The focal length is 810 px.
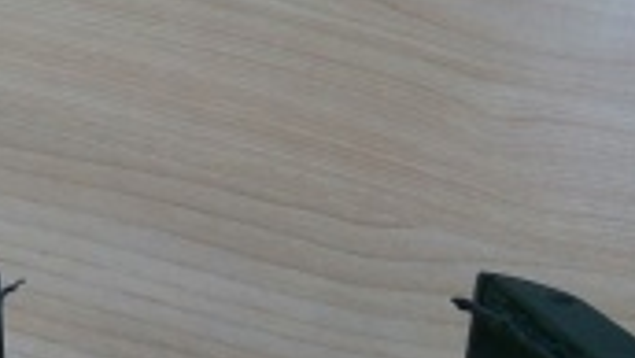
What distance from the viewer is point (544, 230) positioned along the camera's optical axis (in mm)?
206

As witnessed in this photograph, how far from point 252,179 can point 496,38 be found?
0.317ft

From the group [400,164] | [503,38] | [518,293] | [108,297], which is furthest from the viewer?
[503,38]

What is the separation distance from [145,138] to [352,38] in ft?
0.24

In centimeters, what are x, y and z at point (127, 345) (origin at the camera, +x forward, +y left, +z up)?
(16.3, 4.0, -3.5)

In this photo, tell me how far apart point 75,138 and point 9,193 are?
0.98 inches

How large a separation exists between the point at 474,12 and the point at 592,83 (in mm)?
42

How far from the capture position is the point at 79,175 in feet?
0.64

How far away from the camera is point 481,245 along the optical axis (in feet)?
0.65

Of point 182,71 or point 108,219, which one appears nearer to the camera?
point 108,219

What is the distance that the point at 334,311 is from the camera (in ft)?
0.58

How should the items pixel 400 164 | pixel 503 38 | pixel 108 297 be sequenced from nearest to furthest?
1. pixel 108 297
2. pixel 400 164
3. pixel 503 38

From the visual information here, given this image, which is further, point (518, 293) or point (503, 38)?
point (503, 38)

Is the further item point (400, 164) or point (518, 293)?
point (400, 164)

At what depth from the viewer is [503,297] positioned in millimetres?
98

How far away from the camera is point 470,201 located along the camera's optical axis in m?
0.21

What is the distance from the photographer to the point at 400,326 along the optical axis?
0.584 ft

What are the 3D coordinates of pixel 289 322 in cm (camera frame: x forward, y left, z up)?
(17.4, 0.6, -3.1)

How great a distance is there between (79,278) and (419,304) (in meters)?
0.08

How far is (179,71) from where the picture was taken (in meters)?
0.23

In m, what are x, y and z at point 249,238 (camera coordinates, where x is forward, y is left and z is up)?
(0.190, 0.016, -0.014)

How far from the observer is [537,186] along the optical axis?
8.52 inches

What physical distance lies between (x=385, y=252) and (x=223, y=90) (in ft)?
0.22
